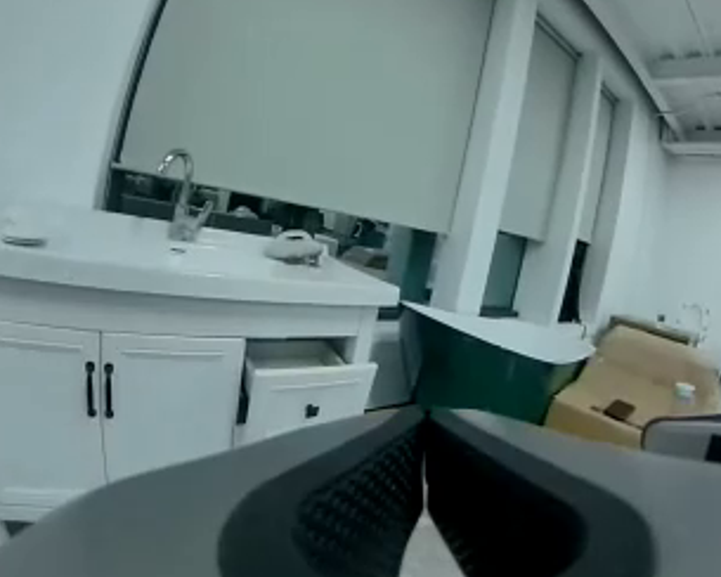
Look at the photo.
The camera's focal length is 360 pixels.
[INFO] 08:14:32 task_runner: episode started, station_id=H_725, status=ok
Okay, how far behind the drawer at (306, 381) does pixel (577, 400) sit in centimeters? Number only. 41
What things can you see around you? I can see a white cabinet with a sink counter and faucet, windows with blinds, a dark green object with a white top, and a tan piece of furniture with small items on it.
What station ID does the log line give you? The station ID in the log line is H_725.
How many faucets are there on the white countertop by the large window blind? There is one faucet on that countertop.
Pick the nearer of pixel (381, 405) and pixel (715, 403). pixel (715, 403)
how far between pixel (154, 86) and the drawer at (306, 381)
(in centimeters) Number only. 113
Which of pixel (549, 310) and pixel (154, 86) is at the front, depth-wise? pixel (154, 86)
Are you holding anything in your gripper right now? No, my gripper doesn't appear to be holding or touching anything.
